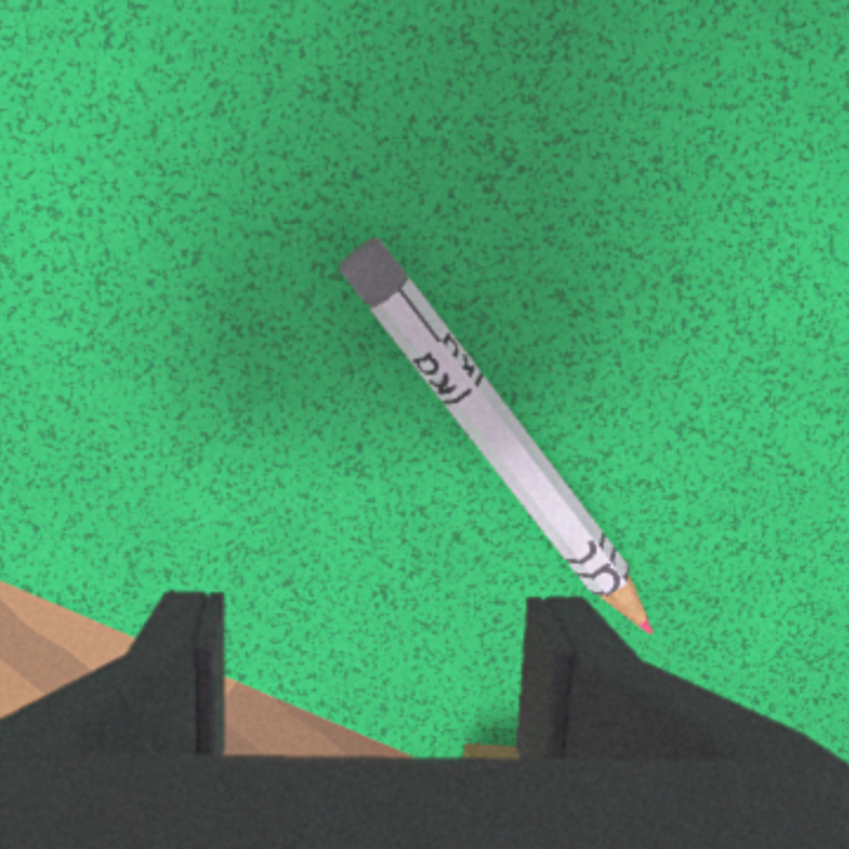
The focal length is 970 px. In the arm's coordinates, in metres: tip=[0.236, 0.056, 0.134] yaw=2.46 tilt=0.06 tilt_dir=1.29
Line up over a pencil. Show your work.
Pencil: at (491, 425)
Where the gripper would land: (341, 471)
Error right in the picture ≈ 0.032 m
Error up in the picture ≈ 0.014 m
Picture right, in the arm's axes = (cos(yaw), sin(yaw)) = (cos(2.46), sin(2.46)) = (-0.777, 0.630)
Picture up, in the arm's axes = (-sin(yaw), cos(yaw)) = (-0.630, -0.777)
Move = error right × picture right + error up × picture up = 0.032 × (-0.777, 0.630) + 0.014 × (-0.630, -0.777) = (-0.034, 0.009) m
New position = tip + move = (0.236, 0.056) + (-0.034, 0.009) = (0.202, 0.065) m
Length of the move = √((-0.034)² + 0.009²) = 0.035 m
Lined up to begin with (within 0.02 m)? 0.035 ≥ 0.02, so no
